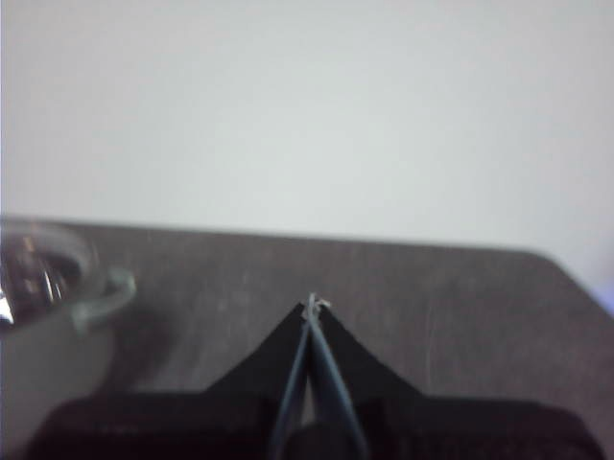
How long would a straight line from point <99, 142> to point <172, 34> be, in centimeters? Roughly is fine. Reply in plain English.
Close to 24 cm.

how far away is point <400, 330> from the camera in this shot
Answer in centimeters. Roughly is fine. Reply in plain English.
Approximately 55 cm.

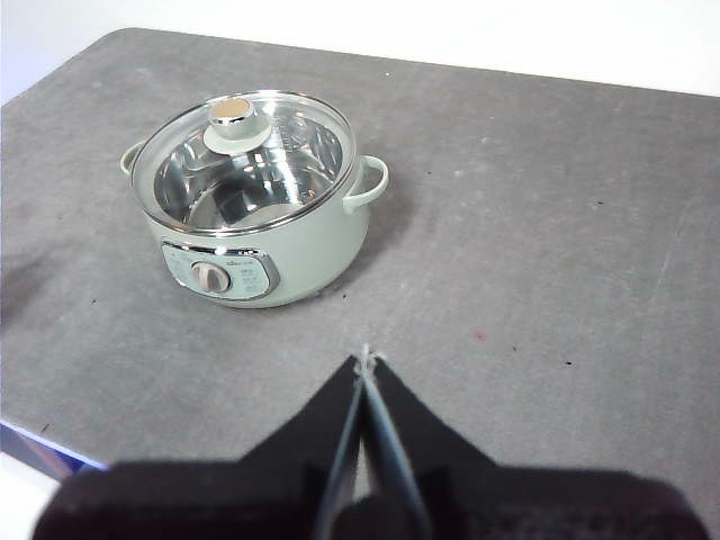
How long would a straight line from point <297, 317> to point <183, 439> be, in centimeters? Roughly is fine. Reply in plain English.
Close to 16 cm.

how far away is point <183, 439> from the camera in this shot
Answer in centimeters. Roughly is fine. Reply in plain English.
Approximately 48 cm.

